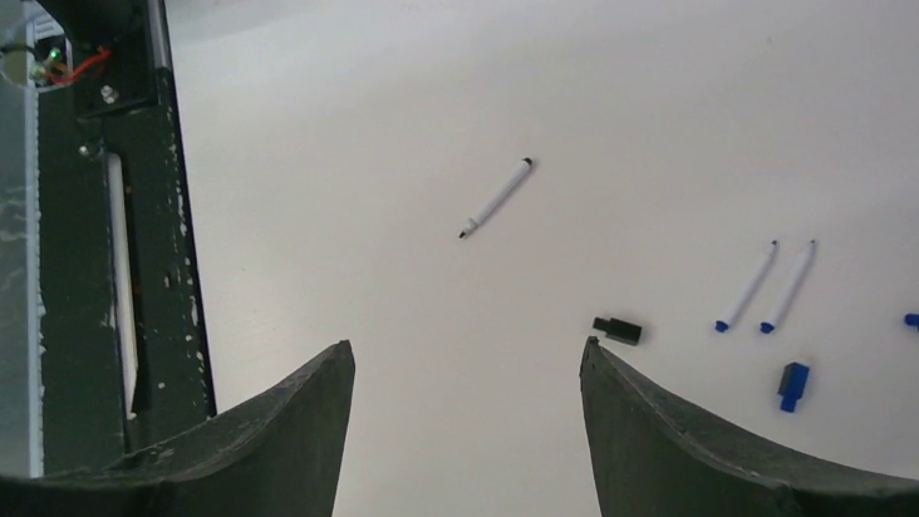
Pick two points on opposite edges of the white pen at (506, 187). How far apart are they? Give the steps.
Physical size ≈ 8.6 cm
Opposite edges: (463, 237), (531, 159)
Size in the image = √((531 - 463)² + (237 - 159)²) = 103 px
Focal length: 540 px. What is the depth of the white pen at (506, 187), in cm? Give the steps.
Depth = focal length · physical size / size in the image = 540 · 8.6 / 103 = 45.1 cm
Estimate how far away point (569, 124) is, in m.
0.455
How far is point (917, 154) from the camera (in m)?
0.432
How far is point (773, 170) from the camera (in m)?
0.432
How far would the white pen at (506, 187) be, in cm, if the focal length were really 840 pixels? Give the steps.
Depth = focal length · physical size / size in the image = 840 · 8.6 / 103 = 70.1 cm
